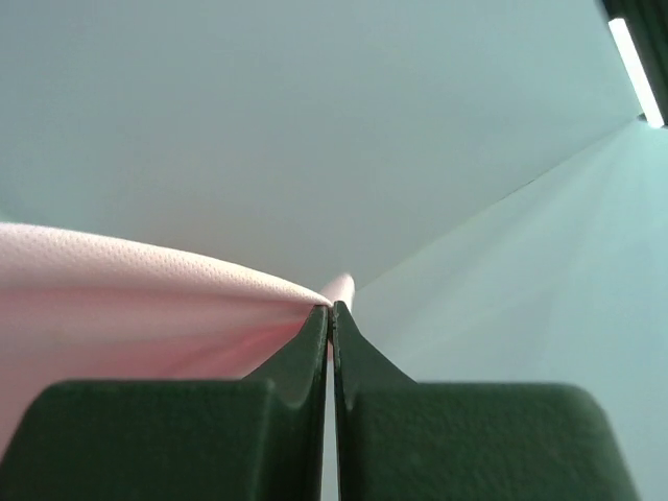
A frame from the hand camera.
The distance between the camera and the spot at column 5, row 146 comes out to 683 millimeters.
Judging by eye, the spot at column 249, row 81 is 626 millimeters from the camera.
Relative to the camera, the spot at column 306, row 139 sits at a depth of 667 millimeters.
The camera sees the spot at column 69, row 151 at a depth of 684 millimeters.
The estimated depth of the spot at column 73, row 224 from the camera is 750 millimeters.
The estimated distance from the spot at column 69, row 151 to the spot at column 5, row 146 is 107 millimeters.
Along the camera's viewing axis, the spot at column 210, row 133 is 665 millimeters out.
The direct distance between the spot at column 306, row 139 and the spot at column 73, row 224 works out to 463 millimeters.
